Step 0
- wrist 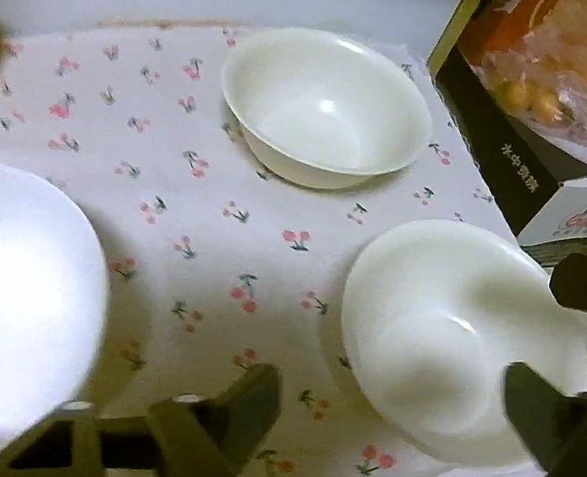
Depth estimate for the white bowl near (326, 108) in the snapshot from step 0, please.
12.3 inches
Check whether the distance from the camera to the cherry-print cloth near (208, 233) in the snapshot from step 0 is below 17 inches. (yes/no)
yes
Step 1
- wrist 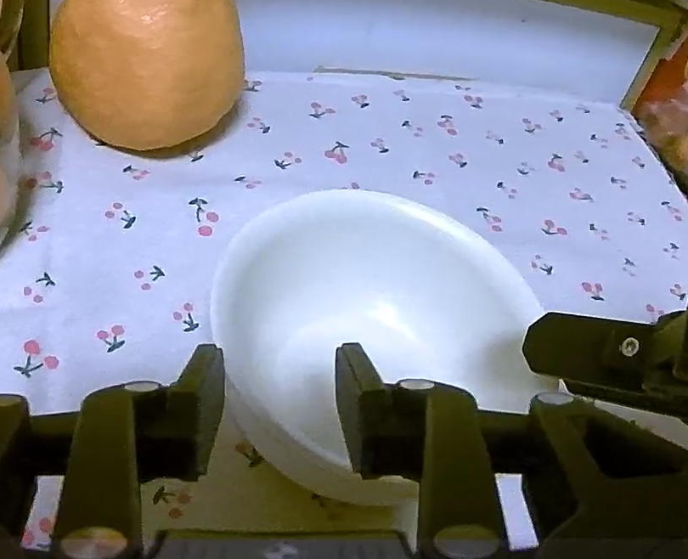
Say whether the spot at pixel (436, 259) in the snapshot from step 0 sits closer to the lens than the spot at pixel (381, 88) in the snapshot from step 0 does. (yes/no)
yes
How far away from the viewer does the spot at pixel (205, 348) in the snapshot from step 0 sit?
8.5 inches
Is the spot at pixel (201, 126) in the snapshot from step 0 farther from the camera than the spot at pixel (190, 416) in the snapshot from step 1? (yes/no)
yes
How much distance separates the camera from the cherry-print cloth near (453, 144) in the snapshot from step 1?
14.6 inches
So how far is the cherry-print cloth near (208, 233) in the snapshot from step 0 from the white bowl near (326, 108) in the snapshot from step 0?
4.6 inches
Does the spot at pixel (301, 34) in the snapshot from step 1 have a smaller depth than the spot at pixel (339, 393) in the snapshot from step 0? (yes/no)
no
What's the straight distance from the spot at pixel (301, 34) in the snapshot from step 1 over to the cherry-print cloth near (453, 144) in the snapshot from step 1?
4.7 inches
